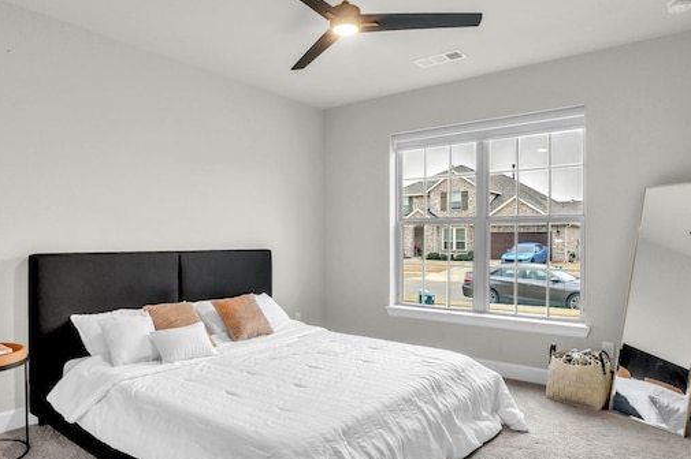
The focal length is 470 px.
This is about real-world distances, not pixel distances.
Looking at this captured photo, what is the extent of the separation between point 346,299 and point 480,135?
217 centimetres

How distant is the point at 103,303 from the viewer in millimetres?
3235

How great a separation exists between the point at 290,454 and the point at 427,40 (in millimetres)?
3013

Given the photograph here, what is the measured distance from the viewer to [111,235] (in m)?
3.43

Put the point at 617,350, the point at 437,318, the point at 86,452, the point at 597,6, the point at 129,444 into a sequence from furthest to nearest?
the point at 437,318
the point at 617,350
the point at 597,6
the point at 86,452
the point at 129,444

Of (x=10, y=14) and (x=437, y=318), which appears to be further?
(x=437, y=318)

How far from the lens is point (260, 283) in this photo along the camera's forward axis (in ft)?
14.6

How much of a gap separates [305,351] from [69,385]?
57.8 inches

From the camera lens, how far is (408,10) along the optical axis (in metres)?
3.11

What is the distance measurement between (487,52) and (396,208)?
1.76 meters

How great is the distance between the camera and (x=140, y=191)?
3.62m

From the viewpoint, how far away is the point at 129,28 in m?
3.29

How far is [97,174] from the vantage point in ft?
11.1

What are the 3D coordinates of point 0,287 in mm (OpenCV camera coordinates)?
(-2172, 367, 2861)

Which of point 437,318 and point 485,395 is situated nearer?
point 485,395

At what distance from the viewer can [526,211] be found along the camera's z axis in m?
4.33

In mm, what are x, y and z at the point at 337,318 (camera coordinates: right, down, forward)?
(-98, 1006, 5255)

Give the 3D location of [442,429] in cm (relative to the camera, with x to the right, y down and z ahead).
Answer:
(51, 107, 251)

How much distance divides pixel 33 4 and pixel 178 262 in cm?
198

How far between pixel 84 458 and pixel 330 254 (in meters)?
3.22

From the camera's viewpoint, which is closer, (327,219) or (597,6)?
(597,6)

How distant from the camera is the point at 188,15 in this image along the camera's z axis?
312 cm

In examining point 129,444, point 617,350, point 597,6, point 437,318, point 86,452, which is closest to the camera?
point 129,444
